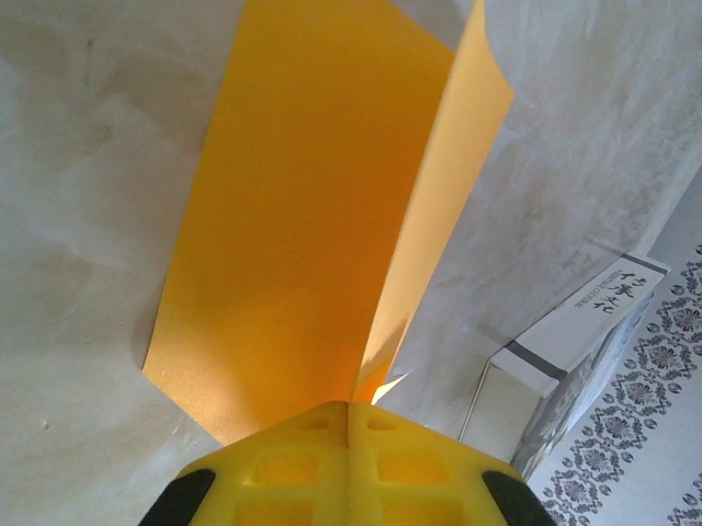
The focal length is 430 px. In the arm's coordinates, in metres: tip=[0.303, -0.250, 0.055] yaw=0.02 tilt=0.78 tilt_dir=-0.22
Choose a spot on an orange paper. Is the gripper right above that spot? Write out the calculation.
Orange paper: at (307, 197)
Spot straight below the gripper: (254, 338)
Gap right in the image ≈ 0.020 m
Gap up in the image ≈ 0.034 m
Image right, in the arm's axes = (cos(yaw), sin(yaw)) = (cos(0.02), sin(0.02)) = (1.000, 0.020)
Image up, in the arm's axes = (-sin(yaw), cos(yaw)) = (-0.020, 1.000)
Move = gap right · image right + gap up · image up = 0.020 · (1.000, 0.020) + 0.034 · (-0.020, 1.000) = (0.019, 0.034) m
Goal = tip + move = (0.303, -0.250) + (0.019, 0.034) = (0.322, -0.216) m
Distance to move = √(0.019² + 0.034²) = 0.039 m
Lined up (within 0.02 m)? 0.039 ≥ 0.02, so no
